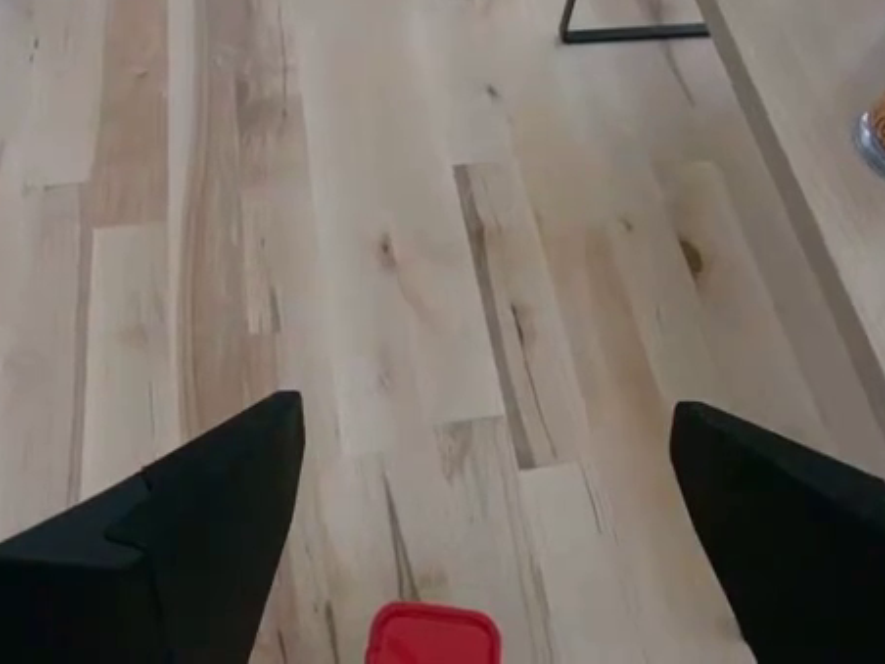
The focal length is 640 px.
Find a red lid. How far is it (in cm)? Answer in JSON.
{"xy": [425, 633], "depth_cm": 22.6}
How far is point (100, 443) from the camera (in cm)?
32.8
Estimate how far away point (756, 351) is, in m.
0.370
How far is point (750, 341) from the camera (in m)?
0.372
